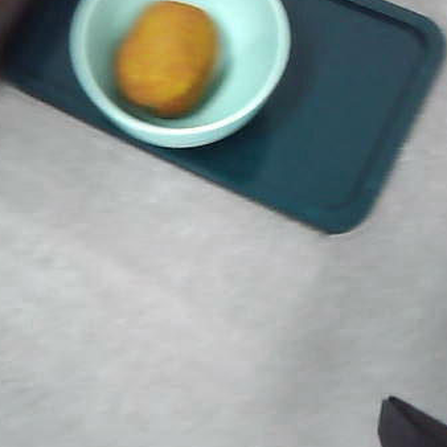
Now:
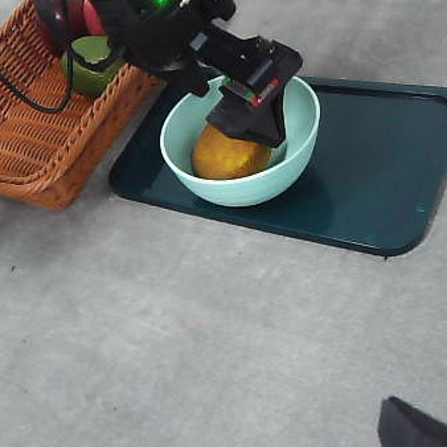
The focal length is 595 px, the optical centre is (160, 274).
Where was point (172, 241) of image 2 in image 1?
[83, 168]
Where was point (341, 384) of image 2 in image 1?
[261, 380]
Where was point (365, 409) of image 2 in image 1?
[283, 411]
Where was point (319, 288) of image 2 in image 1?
[250, 262]
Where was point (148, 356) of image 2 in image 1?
[49, 321]
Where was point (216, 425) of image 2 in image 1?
[124, 413]
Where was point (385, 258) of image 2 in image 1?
[324, 235]
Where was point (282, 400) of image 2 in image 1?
[198, 391]
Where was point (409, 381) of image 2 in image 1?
[329, 385]
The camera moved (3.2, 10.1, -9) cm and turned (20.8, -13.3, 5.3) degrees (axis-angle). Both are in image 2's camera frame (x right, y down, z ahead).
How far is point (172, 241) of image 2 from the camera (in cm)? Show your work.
Match in image 1: (83, 168)
Lens distortion: small
With the camera's turn undone = (83, 168) rotated by (-20.8, 13.3, -5.3) degrees = (224, 388)
Disparity in y = 388 - 241 = 147 px
Pixels from centre = 388 - 274 = 114 px
Depth = (focal length × move down - pixels from centre × move ahead) / disparity = (595 × 10.1 - 114 × (-9)) / 147 = (6009.5 - (-1026)) / 147 = 7035.5 / 147 = 47.9 cm
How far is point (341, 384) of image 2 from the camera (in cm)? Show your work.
Match in image 1: (261, 380)
Lens distortion: small
With the camera's turn undone = (261, 380) rotated by (-20.8, 13.3, -5.3) degrees = (465, 630)
Disparity in y = 630 - 384 = 246 px
Pixels from centre = 630 - 274 = 356 px
Depth = (focal length × move down - pixels from centre × move ahead) / disparity = (595 × 10.1 - 356 × (-9)) / 246 = (6009.5 - (-3204)) / 246 = 9213.5 / 246 = 37.5 cm
